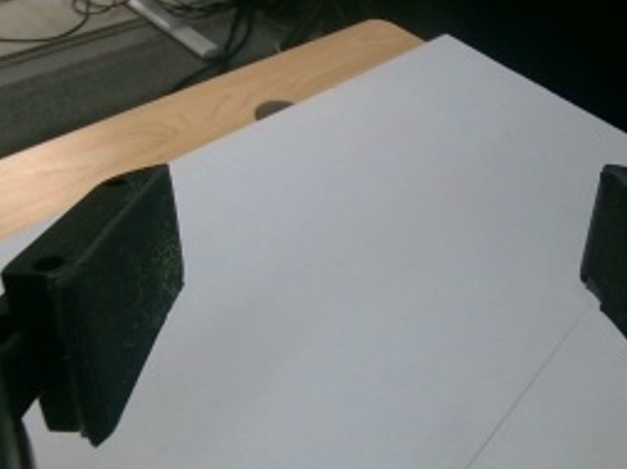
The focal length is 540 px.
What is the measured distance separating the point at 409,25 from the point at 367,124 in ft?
3.989

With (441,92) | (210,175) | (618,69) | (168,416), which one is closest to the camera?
(168,416)

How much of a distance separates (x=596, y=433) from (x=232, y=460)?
0.210 meters

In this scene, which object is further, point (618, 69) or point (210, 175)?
point (618, 69)

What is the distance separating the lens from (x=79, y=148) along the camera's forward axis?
45.8cm

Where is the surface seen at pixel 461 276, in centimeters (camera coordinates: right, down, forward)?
(10.5, 3.0, 37.3)

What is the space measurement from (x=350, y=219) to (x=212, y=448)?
190 mm

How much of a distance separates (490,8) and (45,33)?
4.778 ft

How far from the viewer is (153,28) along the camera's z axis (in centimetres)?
197.2

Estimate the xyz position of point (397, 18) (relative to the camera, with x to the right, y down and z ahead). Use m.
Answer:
(0.252, -0.645, 1.586)

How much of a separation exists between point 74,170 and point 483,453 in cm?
36.5

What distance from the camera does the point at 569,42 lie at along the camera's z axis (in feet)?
3.780

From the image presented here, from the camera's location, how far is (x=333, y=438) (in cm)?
28.4

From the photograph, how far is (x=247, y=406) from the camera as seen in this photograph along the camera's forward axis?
0.954 feet

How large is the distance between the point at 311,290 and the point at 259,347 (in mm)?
53

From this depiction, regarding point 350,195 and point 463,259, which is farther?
point 350,195

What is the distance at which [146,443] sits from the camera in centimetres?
27.2

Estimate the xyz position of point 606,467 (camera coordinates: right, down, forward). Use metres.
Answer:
(0.166, 0.133, 0.288)

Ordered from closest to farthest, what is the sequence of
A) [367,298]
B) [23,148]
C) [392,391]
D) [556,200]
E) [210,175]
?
[392,391] < [367,298] < [210,175] < [556,200] < [23,148]

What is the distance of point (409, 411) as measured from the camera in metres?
0.299

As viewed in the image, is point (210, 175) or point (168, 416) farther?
point (210, 175)

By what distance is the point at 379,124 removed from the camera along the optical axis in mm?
487

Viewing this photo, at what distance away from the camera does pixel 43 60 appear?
174.9cm
